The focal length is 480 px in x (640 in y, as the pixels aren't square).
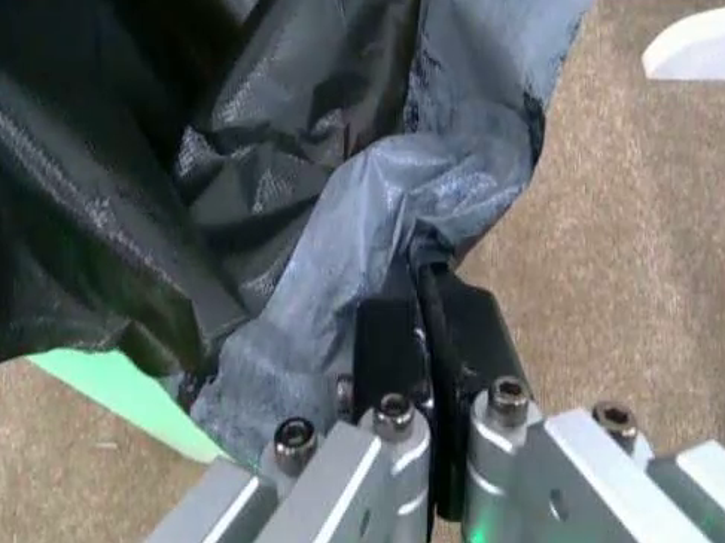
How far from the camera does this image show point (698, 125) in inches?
19.59

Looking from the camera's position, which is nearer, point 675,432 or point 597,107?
point 675,432

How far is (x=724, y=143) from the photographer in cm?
49.0

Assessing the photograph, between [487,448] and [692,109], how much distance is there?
552mm

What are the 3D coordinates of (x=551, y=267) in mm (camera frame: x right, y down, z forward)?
(172, -3, 438)

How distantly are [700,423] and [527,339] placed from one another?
0.471 ft

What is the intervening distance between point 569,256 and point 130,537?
15.84 inches

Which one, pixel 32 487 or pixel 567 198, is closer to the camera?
pixel 32 487

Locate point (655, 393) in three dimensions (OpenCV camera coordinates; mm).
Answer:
(243, 76, 396)

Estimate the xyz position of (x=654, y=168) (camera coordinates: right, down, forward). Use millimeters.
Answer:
(291, -77, 478)

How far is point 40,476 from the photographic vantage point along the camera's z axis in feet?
1.211

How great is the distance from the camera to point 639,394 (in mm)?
395

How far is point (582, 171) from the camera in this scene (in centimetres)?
47.5

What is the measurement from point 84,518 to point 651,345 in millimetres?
467

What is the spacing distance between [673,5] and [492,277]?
359 millimetres

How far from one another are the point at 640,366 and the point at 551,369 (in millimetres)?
77

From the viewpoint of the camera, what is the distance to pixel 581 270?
17.24 inches

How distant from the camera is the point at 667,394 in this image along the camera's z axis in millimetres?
395

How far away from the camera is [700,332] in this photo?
415mm

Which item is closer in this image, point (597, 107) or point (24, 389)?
point (24, 389)

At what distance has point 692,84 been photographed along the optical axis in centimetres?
51.6
